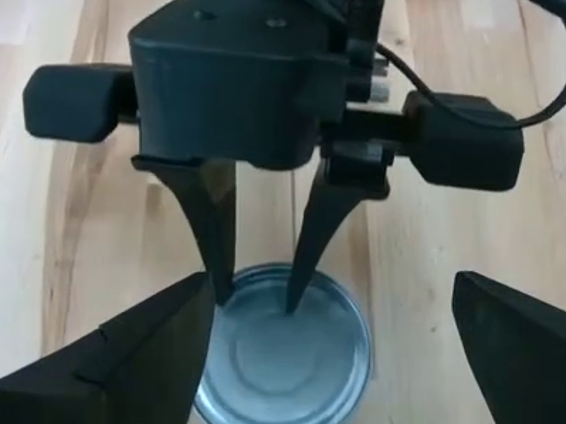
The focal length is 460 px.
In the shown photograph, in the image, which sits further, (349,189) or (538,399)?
(349,189)

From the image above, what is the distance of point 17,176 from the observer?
0.268m

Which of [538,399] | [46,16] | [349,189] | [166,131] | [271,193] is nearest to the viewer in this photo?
[538,399]

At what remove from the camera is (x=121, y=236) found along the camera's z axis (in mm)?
261

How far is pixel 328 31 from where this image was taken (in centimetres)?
13.3

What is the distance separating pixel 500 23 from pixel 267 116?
1.027 ft

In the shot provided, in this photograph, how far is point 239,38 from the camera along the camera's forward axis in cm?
11.7

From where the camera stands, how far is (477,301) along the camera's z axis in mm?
95

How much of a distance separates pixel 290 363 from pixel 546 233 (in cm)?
19.0

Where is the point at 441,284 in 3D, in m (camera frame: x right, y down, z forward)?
(0.094, 0.043, 0.269)

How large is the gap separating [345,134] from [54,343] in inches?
7.15

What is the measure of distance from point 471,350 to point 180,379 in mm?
61

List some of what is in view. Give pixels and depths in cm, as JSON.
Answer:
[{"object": "can", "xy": [280, 366], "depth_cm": 21.3}]

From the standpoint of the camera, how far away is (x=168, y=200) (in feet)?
0.890

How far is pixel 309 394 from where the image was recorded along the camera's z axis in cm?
20.7

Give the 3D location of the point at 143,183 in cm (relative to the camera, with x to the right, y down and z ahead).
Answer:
(-8.2, -1.7, 27.4)

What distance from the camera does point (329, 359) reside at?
0.214 metres

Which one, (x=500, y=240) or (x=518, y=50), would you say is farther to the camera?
(x=518, y=50)
